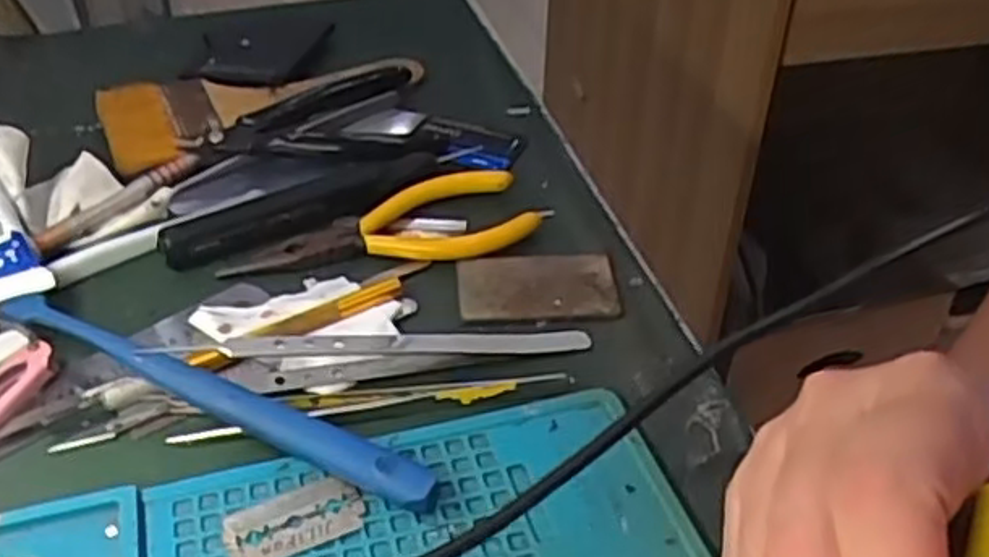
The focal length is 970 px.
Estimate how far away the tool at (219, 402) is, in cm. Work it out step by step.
Edge pixels: (7, 301), (434, 497)
Actual size parallel to the image plane: about 15.8 cm
Size in pixels = sqrt((434 - 7)^2 + (497 - 301)^2) = 470 px
Distance from the camera = focal length * actual size / size in pixels = 970 * 15.8 / 470 = 32.6 cm
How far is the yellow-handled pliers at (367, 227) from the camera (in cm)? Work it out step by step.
Edge pixels: (218, 278), (551, 212)
Actual size parallel to the image plane: about 14.3 cm
Size in pixels = sqrt((551 - 218)^2 + (278 - 212)^2) = 339 px
Distance from the camera = focal length * actual size / size in pixels = 970 * 14.3 / 339 = 40.9 cm
